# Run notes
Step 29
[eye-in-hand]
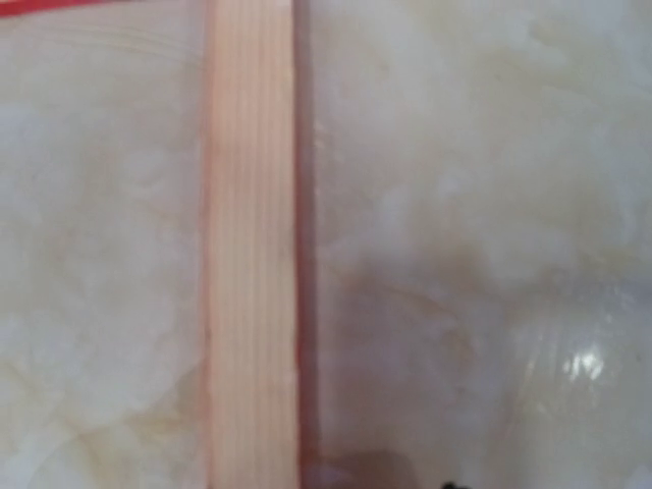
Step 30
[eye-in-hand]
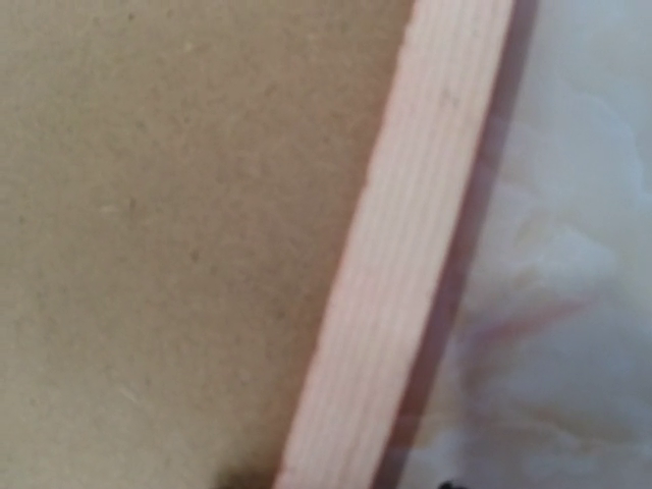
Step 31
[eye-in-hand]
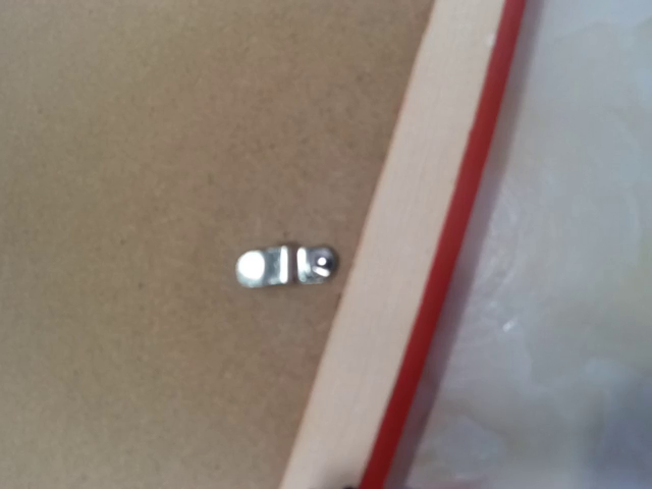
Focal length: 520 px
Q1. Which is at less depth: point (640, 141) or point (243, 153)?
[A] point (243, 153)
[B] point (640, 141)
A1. [B]

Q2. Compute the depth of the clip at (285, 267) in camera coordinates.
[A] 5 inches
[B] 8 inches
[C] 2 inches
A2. [A]

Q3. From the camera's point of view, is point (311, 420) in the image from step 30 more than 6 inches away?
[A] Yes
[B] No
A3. [B]

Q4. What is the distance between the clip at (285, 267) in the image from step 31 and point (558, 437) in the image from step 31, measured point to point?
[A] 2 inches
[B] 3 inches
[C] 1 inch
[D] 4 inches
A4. [B]

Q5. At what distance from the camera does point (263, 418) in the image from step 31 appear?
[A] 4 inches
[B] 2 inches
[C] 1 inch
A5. [A]

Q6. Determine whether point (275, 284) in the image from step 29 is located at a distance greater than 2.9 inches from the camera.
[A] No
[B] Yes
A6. [B]

